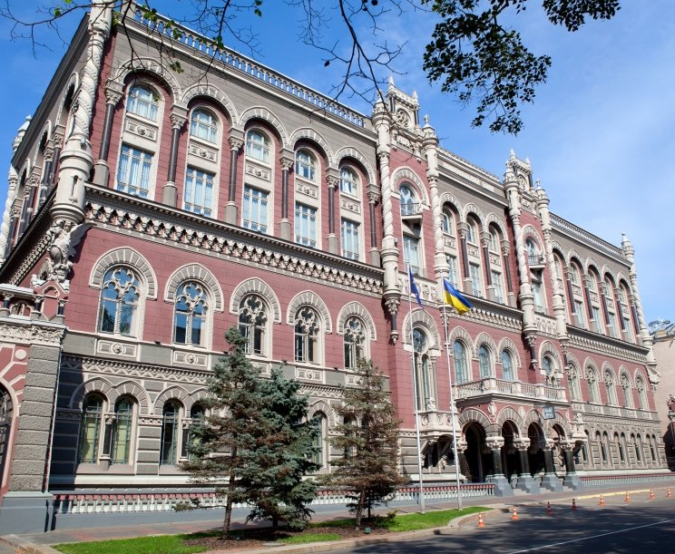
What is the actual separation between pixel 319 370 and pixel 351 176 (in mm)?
12846

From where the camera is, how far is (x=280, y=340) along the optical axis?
1131 inches

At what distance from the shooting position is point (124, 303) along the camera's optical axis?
79.8 ft

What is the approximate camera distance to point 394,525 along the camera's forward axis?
19.8 meters

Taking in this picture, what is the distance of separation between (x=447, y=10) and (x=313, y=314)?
2240 centimetres

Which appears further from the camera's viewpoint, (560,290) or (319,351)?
(560,290)

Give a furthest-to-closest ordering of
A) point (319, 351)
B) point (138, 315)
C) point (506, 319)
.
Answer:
point (506, 319) > point (319, 351) > point (138, 315)

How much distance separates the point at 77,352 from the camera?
22164 millimetres

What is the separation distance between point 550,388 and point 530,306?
635cm

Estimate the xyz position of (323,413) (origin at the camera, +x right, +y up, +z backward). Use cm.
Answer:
(-69, -678, -2928)

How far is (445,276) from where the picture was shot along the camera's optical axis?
37.2 metres

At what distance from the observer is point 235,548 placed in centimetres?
1510

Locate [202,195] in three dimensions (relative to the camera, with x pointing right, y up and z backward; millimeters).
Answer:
(-6514, 3949, -28599)

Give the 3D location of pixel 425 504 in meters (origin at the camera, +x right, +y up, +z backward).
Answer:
(4.18, -10.86, -28.20)

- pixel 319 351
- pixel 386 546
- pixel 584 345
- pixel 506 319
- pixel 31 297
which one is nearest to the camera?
pixel 386 546

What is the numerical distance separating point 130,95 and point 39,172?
8.17m

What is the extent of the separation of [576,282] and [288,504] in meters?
43.1

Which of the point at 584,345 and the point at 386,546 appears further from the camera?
the point at 584,345

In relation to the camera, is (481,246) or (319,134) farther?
(481,246)

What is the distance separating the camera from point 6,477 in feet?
55.5

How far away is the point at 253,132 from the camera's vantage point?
104ft

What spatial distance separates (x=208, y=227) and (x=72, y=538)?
14739 mm

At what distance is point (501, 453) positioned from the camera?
37.7 m
